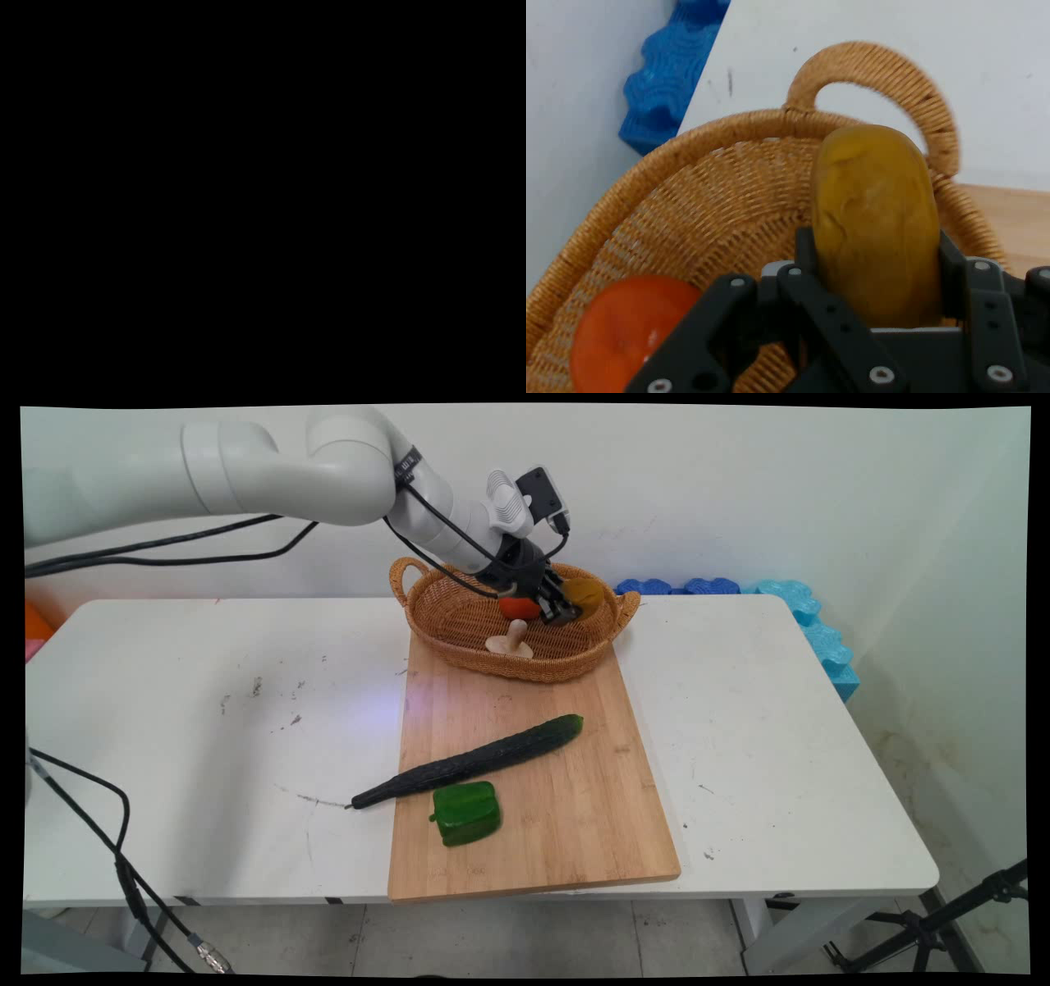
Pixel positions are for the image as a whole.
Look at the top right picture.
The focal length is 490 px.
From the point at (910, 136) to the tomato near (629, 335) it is 23.6 centimetres.
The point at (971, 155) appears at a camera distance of 35.2 centimetres.
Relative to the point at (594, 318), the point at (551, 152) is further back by 17.0 centimetres.
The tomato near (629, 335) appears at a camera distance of 28.0 centimetres.
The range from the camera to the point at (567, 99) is 47.2 centimetres.
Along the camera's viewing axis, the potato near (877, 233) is 15.9 centimetres out.
